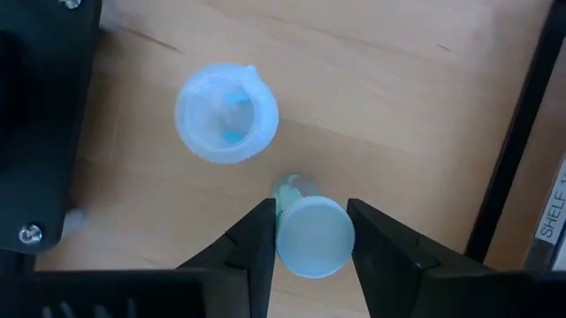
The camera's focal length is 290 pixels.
What depth would a depth sensor at the camera report for the point at x=202, y=122? Answer in a sentence.
The camera sees the point at x=202, y=122 at a depth of 8.7 cm.

From the camera's point of view, which is nearer: the capped medicine bottle at x=311, y=231 or the point at x=73, y=276? Answer in a sentence.
Checking the capped medicine bottle at x=311, y=231 against the point at x=73, y=276, the one with less depth is the point at x=73, y=276.

Identify the one closer to the camera: the point at x=253, y=97 or the point at x=185, y=206. Answer in a sentence.
Of the point at x=253, y=97 and the point at x=185, y=206, the camera is closer to the point at x=253, y=97.

Where along the depth axis is the point at x=156, y=54, counting from the camera? Answer in a sentence.
The range from the camera to the point at x=156, y=54 is 14.6 cm.

